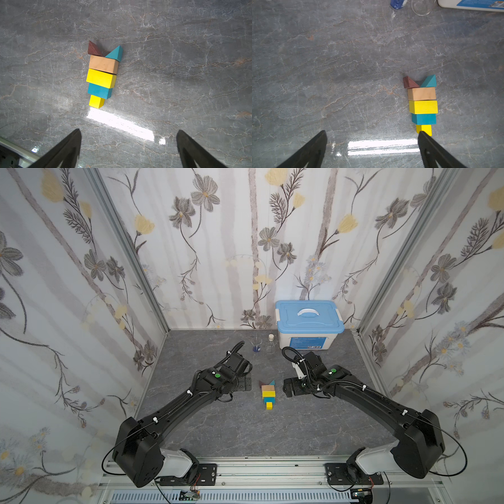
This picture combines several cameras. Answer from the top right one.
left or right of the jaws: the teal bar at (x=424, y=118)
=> For the teal bar at (x=424, y=118), it's right.
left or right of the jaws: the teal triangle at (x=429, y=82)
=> For the teal triangle at (x=429, y=82), it's right.
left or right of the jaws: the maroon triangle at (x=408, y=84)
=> For the maroon triangle at (x=408, y=84), it's right.
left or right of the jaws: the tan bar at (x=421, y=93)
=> For the tan bar at (x=421, y=93), it's right.
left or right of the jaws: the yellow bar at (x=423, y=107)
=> For the yellow bar at (x=423, y=107), it's right.
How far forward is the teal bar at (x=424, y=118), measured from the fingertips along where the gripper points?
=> 10.4 centimeters along the approach axis.
